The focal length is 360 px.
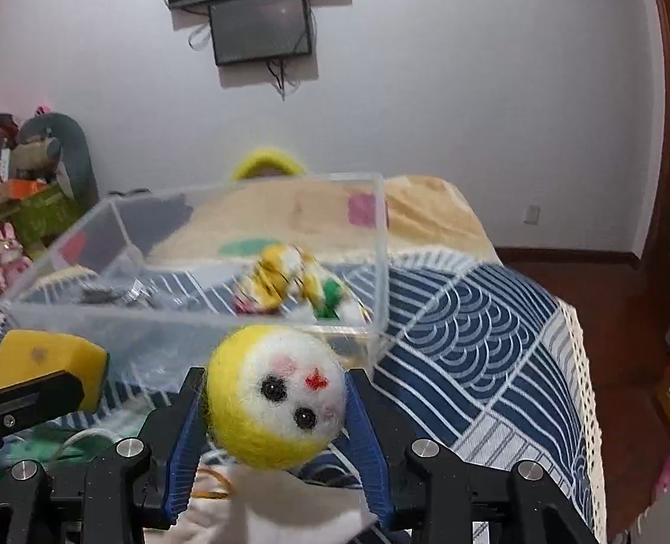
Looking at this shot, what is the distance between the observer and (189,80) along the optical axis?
4.371 ft

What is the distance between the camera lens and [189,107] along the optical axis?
1395 mm

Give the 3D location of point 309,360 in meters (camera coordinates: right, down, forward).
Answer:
(-0.007, 0.026, 0.106)

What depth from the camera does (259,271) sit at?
0.209 metres

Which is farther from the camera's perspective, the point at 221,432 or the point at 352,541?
the point at 352,541

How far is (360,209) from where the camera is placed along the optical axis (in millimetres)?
281

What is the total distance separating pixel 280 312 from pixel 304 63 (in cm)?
142.3

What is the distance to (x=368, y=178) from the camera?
26.4cm

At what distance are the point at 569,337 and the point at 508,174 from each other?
60.18 inches

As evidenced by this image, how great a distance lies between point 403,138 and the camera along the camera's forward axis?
1.479 metres

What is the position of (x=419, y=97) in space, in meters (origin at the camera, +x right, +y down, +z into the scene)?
(0.376, -0.728, 1.385)

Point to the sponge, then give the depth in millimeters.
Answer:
[49,367], 117 millimeters

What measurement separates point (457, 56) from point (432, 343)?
1507mm

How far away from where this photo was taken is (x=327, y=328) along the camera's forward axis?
14.6 centimetres

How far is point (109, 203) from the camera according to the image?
29.4cm

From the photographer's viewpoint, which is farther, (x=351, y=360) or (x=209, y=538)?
(x=351, y=360)

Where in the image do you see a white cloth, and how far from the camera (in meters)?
[260, 541], 0.104 meters

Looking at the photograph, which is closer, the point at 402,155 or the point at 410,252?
the point at 410,252

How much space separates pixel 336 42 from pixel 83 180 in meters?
1.304
